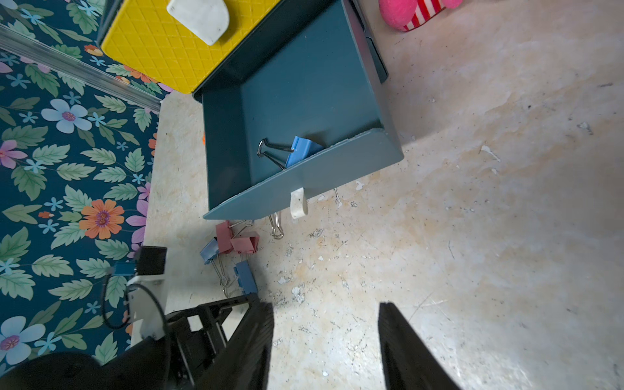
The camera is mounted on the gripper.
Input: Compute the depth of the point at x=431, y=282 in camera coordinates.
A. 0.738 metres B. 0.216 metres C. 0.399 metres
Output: B. 0.216 metres
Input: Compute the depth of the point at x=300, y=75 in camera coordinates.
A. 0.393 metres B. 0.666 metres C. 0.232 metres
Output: C. 0.232 metres
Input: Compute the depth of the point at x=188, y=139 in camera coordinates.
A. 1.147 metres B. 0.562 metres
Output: B. 0.562 metres
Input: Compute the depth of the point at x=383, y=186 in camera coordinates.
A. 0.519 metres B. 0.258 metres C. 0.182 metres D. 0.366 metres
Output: B. 0.258 metres
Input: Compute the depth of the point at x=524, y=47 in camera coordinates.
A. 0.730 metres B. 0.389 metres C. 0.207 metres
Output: C. 0.207 metres
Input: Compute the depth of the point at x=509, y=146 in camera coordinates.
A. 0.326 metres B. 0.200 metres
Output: B. 0.200 metres
